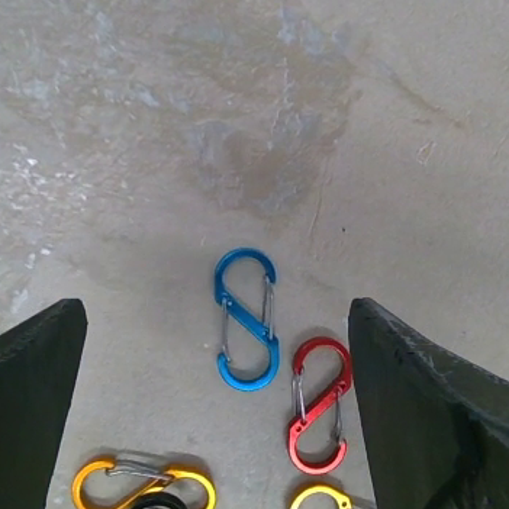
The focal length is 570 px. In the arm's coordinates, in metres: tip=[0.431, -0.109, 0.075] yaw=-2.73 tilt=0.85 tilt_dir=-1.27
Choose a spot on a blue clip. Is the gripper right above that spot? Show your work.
Blue clip: pixel (260, 328)
Going straight down, the gripper lands at: (201, 287)
Error right in the picture ≈ 0.021 m
Error up in the picture ≈ -0.015 m
Picture right, in the arm's axes = (cos(yaw), sin(yaw)) = (cos(-2.73), sin(-2.73)) = (-0.916, -0.400)
Picture up, in the arm's axes = (-sin(yaw), cos(yaw)) = (0.400, -0.916)
Move = error right × picture right + error up × picture up = 0.021 × (-0.916, -0.400) + (-0.015) × (0.400, -0.916) = (-0.025, 0.005) m
Target = tip + move = (0.431, -0.109) + (-0.025, 0.005) = (0.406, -0.104) m
Distance to move = √((-0.025)² + 0.005²) = 0.025 m
Lined up (within 0.02 m)? 0.025 ≥ 0.02, so no
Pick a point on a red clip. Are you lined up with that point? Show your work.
Red clip: pixel (341, 385)
Going straight down, the gripper lands at: (201, 287)
Error right in the picture ≈ 0.053 m
Error up in the picture ≈ -0.037 m
Picture right, in the arm's axes = (cos(yaw), sin(yaw)) = (cos(-2.73), sin(-2.73)) = (-0.916, -0.400)
Picture up, in the arm's axes = (-sin(yaw), cos(yaw)) = (0.400, -0.916)
Move = error right × picture right + error up × picture up = 0.053 × (-0.916, -0.400) + (-0.037) × (0.400, -0.916) = (-0.063, 0.013) m
Target = tip + move = (0.431, -0.109) + (-0.063, 0.013) = (0.368, -0.096) m
Distance to move = √((-0.063)² + 0.013²) = 0.064 m
Lined up (within 0.02 m)? 0.064 ≥ 0.02, so no
